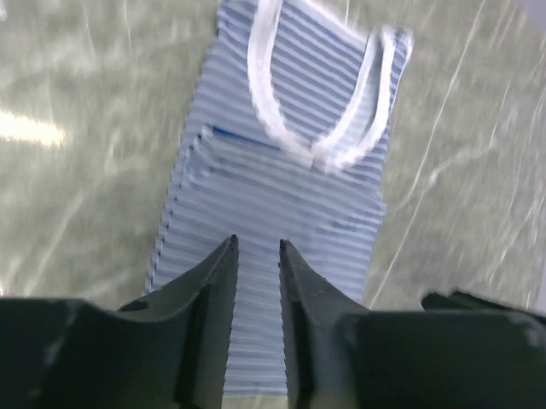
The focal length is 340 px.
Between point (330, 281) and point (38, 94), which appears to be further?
point (330, 281)

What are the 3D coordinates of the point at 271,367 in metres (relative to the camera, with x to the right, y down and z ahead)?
(0.000, 0.145, 0.299)

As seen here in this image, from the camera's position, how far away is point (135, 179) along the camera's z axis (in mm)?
226

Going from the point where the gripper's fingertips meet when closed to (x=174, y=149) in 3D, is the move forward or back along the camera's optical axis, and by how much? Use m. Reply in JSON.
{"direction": "forward", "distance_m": 0.088}

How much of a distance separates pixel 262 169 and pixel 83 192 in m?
0.131

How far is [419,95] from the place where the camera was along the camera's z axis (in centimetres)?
36.8

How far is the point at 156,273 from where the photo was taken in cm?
23.9

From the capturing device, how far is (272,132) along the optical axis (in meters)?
0.276

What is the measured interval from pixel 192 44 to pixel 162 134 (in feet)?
0.223

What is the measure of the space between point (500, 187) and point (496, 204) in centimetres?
2.5

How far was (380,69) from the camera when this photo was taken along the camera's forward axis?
332mm

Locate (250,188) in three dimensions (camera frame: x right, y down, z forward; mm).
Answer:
(-17, -15, 271)

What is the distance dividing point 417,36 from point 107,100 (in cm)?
32.1

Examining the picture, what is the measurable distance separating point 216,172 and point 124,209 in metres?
0.071

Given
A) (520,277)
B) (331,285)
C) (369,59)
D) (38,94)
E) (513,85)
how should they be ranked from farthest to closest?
(520,277) > (513,85) > (369,59) > (38,94) > (331,285)

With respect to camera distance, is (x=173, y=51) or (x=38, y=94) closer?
(x=38, y=94)

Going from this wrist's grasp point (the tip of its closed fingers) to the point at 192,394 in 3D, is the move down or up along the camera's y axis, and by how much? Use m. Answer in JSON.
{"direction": "down", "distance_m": 0.025}

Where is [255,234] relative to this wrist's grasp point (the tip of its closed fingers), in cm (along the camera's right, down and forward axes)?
(-0.8, 0.6, 12.8)

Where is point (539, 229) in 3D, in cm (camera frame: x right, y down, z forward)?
(45.4, 3.9, 56.0)

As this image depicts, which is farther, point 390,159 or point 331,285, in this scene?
point 390,159

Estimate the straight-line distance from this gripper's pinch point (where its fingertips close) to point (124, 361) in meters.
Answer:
0.103

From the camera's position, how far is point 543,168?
545 millimetres

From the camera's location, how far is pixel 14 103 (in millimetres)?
189

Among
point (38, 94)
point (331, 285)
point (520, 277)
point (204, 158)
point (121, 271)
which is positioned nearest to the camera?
point (331, 285)

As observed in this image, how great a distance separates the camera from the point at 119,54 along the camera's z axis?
21.4cm

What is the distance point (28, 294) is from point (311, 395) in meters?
0.209

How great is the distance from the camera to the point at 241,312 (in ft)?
0.911
